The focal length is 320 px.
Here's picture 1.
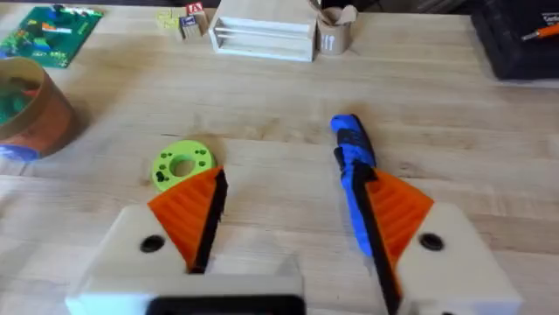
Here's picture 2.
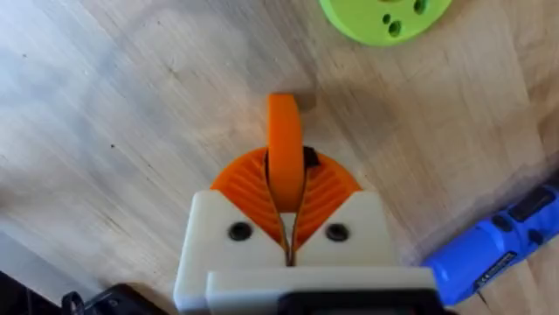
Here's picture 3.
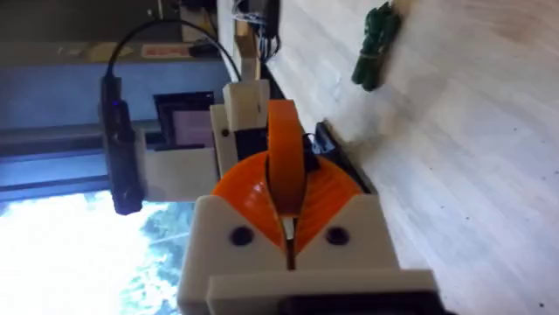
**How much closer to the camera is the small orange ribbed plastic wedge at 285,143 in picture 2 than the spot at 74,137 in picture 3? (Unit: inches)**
111.8

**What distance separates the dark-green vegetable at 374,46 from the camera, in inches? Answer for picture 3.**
14.7

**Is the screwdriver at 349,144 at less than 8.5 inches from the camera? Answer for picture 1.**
no

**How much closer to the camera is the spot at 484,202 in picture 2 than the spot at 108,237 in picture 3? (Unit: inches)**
97.5

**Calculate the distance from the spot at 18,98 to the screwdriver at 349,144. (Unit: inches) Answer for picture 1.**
18.2

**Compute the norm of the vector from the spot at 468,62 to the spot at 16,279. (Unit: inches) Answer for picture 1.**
29.9

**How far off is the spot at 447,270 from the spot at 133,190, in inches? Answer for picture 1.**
18.0

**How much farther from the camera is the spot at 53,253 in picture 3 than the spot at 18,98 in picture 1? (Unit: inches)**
84.3

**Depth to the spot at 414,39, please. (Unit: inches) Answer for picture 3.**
13.6

